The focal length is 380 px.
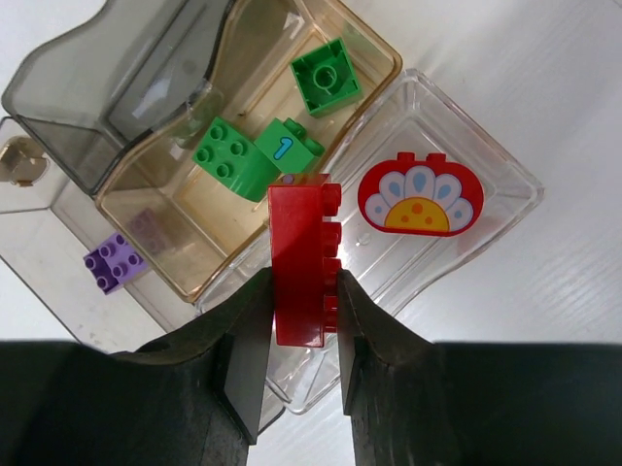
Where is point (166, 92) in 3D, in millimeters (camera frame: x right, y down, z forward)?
(-105, -94, 260)

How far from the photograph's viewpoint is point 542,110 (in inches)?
8.27

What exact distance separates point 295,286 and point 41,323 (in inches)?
11.30

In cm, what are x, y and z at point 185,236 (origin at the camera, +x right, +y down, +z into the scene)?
(-8.7, 0.4, 24.7)

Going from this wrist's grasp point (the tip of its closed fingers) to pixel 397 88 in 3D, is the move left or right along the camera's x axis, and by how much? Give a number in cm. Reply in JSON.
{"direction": "right", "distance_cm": 3.9}

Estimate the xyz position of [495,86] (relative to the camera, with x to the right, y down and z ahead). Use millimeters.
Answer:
(99, -81, 214)

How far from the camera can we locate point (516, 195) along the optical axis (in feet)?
0.597

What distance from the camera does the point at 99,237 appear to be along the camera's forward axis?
0.940ft

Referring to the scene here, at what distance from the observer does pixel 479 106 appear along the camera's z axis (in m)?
0.217

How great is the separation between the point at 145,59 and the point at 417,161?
199mm

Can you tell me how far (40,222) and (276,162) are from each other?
0.200 m

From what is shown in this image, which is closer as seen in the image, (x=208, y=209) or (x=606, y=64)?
(x=606, y=64)

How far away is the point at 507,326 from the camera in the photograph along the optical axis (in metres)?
0.227

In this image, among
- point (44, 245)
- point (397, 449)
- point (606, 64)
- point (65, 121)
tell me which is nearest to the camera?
point (397, 449)

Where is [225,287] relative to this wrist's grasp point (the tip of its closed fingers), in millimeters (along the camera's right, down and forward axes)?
(-44, 12, 55)

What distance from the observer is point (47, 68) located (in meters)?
0.218

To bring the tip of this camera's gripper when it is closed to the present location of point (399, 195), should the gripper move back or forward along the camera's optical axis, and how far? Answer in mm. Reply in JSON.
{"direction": "forward", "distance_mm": 49}

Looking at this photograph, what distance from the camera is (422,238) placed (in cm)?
23.2

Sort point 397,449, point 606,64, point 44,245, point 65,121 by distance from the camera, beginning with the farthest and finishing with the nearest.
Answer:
1. point 44,245
2. point 65,121
3. point 606,64
4. point 397,449

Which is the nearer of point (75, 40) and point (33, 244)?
point (75, 40)

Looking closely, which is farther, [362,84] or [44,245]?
[44,245]

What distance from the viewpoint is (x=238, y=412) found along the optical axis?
0.081 metres

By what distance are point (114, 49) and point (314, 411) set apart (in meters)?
0.274

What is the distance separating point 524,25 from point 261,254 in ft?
0.628

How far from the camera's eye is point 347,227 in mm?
241

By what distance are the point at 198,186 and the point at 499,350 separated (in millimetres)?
253

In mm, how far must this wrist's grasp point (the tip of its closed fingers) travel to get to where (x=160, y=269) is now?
98
